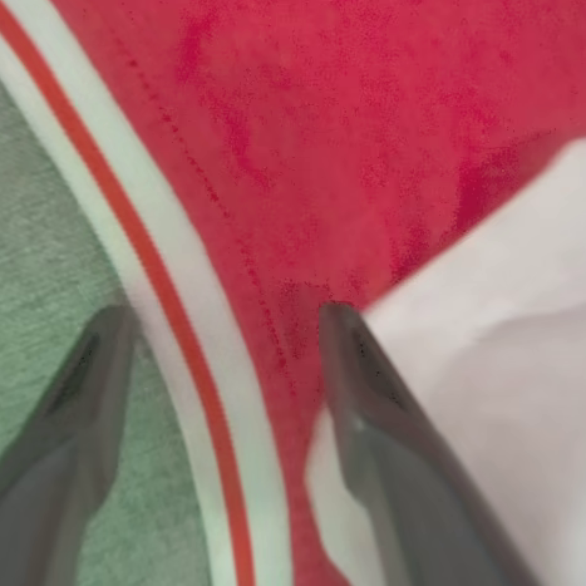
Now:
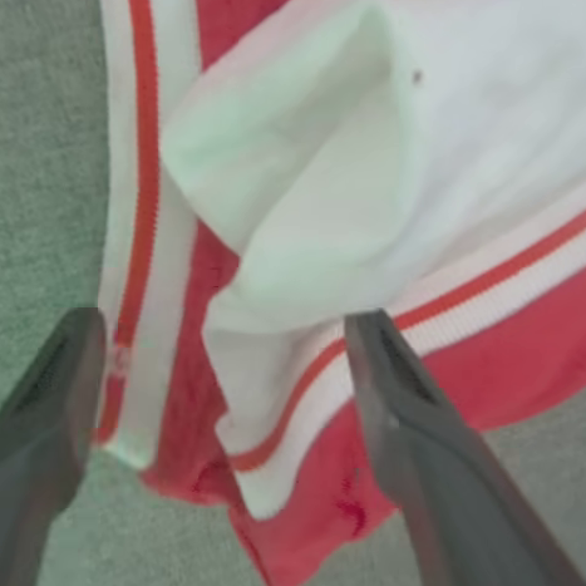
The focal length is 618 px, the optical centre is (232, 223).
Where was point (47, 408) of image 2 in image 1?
on the gripper
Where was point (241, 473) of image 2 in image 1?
out of view
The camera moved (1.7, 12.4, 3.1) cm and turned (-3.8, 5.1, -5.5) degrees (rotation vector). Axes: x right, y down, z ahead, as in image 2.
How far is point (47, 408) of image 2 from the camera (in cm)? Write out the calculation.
In image 1: it moves with the camera, so can't triangulate
Depth ~ 8.0 cm
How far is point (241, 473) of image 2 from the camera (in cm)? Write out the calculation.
In image 1: out of view, so can't triangulate
Depth ~ 12.7 cm
